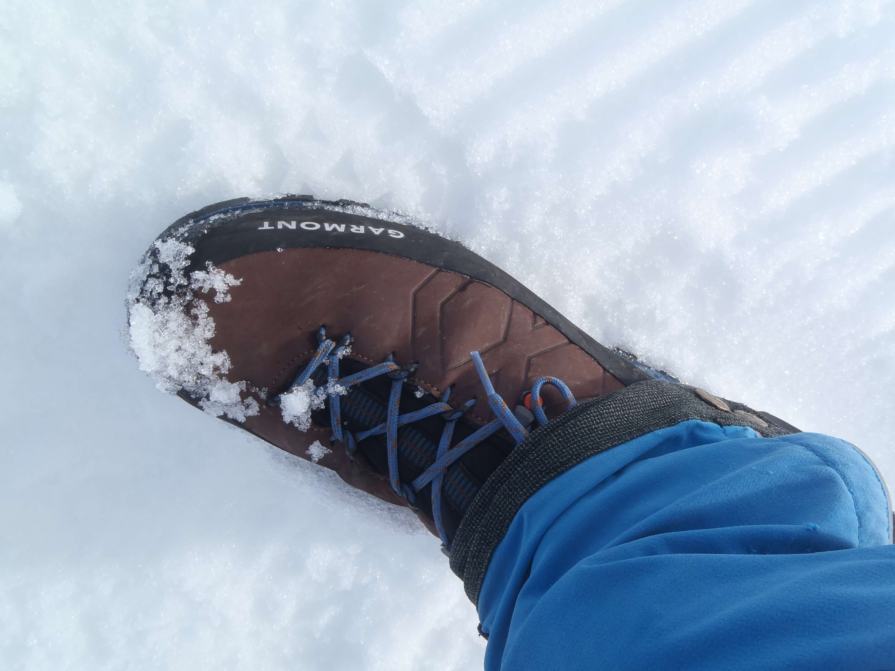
From the camera, how far is the blue shoelace, in mm?
=> 301
Please report the distance between the lens and the clump of ice at <183, 329>. Report lengths in mm.
=> 296
Please estimate how far the ankle cuff at <579, 447> lies from the spot at pixel <889, 37>. Report lengths in mm.
=> 262
Camera-to-boot tongue range, in mm?
=> 305
How far is the ankle cuff from where the picture was taken, in mm?
=> 248
i need the depth for the hiking boot at <361, 348>
Report lengths in mm.
=> 307
Which is farther from the spot the photo was taken from, the spot at pixel <610, 446> or the black rubber sole edge?
=> black rubber sole edge
